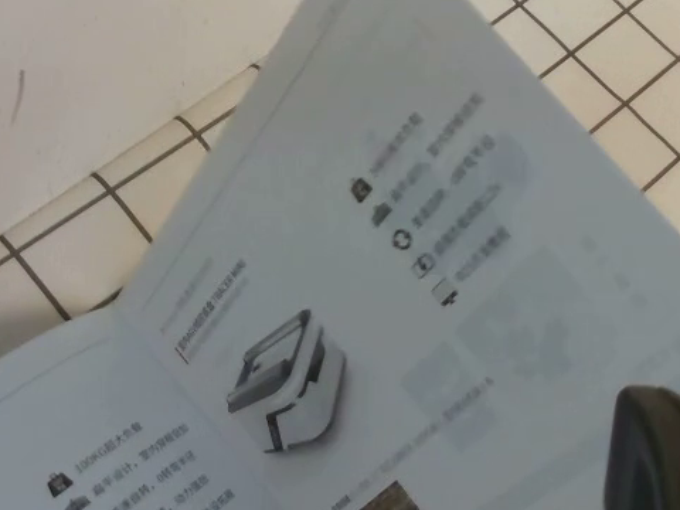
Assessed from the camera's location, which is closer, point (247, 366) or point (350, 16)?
point (350, 16)

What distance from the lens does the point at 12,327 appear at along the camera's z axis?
0.385 metres

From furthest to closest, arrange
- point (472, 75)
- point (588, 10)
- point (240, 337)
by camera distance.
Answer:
point (588, 10), point (240, 337), point (472, 75)

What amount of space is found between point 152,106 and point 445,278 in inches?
8.24

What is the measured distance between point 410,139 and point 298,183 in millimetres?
50

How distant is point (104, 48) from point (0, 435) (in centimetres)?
15.8

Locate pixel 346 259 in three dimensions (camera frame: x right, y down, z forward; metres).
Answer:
(0.002, 0.002, 0.287)

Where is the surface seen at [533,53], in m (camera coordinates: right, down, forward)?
(0.111, -0.116, 0.491)

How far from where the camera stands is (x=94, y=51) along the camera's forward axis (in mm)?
339

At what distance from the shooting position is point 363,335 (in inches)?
11.60

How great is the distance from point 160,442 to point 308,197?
0.434 feet

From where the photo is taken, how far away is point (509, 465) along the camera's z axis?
0.276m

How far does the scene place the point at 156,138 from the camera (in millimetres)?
435

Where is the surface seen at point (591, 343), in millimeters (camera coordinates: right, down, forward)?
(71, 25, 241)

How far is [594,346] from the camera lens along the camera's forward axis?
0.791ft

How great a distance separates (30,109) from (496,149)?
0.198 metres

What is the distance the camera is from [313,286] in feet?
0.988

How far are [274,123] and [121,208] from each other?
15.9 centimetres

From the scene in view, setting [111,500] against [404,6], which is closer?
[404,6]

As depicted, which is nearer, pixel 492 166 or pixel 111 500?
pixel 492 166

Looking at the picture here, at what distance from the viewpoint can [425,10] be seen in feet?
0.770

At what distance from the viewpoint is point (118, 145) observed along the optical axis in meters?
0.420

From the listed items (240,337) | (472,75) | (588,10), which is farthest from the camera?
(588,10)
